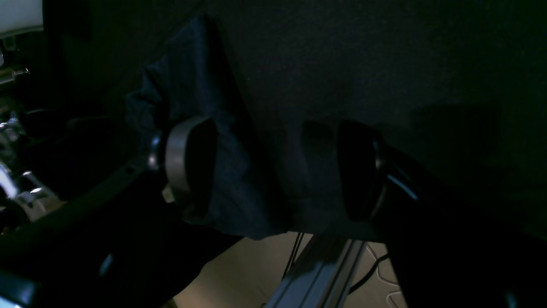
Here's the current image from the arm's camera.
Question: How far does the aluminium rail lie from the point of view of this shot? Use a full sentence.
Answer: The aluminium rail has a depth from the camera of 306 millimeters.

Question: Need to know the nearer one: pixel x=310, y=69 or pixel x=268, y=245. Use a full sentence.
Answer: Of pixel x=310, y=69 and pixel x=268, y=245, nearest the camera position is pixel x=310, y=69.

